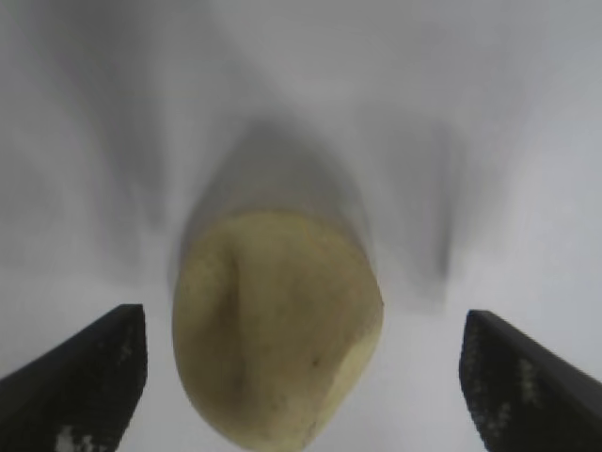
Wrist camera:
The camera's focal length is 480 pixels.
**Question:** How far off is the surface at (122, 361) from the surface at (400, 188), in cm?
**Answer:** Somewhere around 8.7 centimeters.

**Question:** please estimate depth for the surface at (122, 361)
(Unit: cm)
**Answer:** It's roughly 10.6 centimeters from the lens.

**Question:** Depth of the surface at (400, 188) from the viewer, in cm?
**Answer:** The camera is 14.3 centimeters from the surface at (400, 188).

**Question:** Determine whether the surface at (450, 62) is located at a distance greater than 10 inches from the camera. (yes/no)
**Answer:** No.

